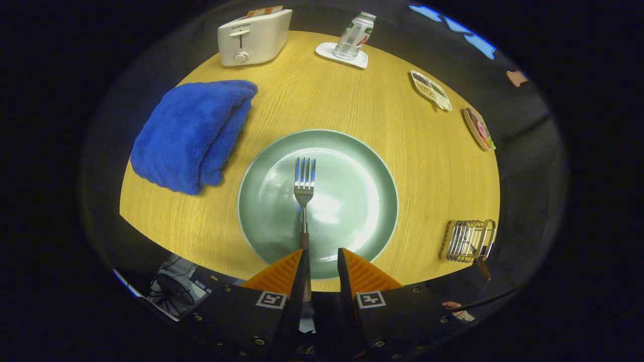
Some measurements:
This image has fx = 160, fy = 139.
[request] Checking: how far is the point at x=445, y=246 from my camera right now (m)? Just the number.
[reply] 0.242
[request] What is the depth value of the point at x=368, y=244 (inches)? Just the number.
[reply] 8.2
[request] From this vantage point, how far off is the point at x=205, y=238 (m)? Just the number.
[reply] 0.160
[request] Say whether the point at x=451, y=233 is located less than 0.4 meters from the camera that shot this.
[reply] yep
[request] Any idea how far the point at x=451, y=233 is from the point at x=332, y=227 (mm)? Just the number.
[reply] 258
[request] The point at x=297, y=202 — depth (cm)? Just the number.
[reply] 19.7
